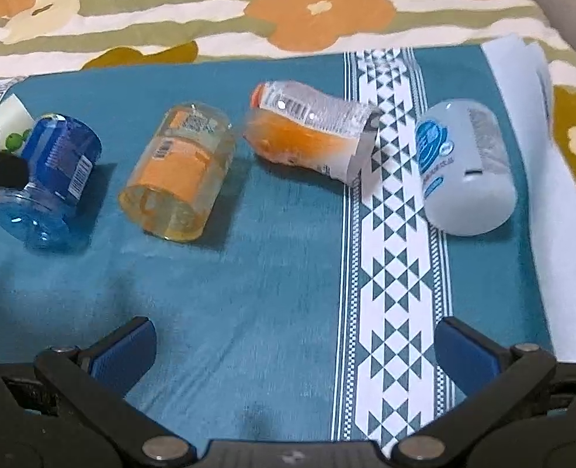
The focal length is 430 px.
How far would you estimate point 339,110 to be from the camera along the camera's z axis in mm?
273

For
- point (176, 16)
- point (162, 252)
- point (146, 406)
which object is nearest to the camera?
point (146, 406)

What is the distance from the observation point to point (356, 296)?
0.268 meters

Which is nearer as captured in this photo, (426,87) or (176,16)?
(426,87)

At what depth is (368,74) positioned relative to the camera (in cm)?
37.0

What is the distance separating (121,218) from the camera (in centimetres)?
31.3

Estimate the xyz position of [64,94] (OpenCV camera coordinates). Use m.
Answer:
(-0.239, -0.147, 0.404)

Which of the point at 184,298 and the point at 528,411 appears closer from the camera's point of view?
the point at 528,411

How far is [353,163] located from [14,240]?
10.95 inches

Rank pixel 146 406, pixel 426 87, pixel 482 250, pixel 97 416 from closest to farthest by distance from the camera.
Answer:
pixel 97 416, pixel 146 406, pixel 482 250, pixel 426 87

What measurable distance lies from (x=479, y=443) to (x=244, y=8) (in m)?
0.864

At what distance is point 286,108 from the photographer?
27.8 centimetres

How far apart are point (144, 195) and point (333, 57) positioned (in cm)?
24.3

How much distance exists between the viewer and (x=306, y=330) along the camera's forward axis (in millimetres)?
260

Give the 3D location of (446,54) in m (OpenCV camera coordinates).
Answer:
(0.158, -0.178, 0.387)

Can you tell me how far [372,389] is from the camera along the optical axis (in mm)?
237

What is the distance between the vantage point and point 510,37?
36.8cm

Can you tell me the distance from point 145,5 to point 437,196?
0.834m

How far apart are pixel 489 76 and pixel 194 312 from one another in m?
0.332

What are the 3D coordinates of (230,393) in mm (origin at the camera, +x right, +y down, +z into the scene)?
(-34, 94, 243)

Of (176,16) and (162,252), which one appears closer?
(162,252)

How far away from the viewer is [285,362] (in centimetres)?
25.1

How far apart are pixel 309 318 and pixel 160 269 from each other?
10.7 centimetres
